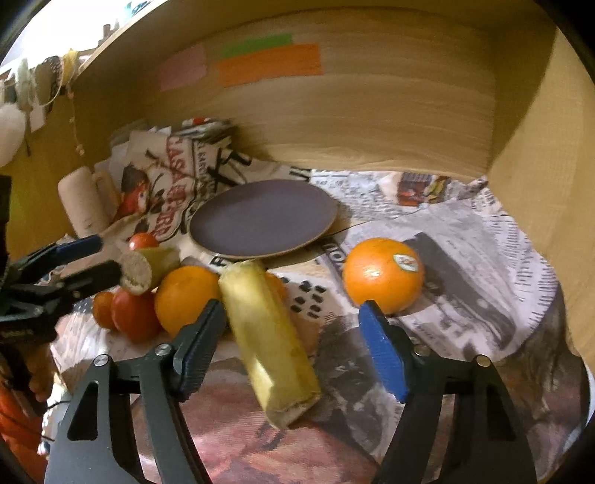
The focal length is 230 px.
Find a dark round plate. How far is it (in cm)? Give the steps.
Position in the image: (264, 220)
Edges: (188, 234), (337, 204)
Size in the image = sqrt((337 - 188)^2 + (234 - 204)^2) = 152 px
Actual size: about 19.2 cm
Distance = focal length * actual size / size in the image = 230 * 19.2 / 152 = 29.1 cm
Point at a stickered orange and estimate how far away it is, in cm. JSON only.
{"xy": [383, 273], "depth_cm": 15.2}
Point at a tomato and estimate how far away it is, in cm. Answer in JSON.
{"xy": [134, 313], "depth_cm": 14.7}
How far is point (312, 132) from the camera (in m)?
0.381
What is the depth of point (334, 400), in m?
0.119
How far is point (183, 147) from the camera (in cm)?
33.9
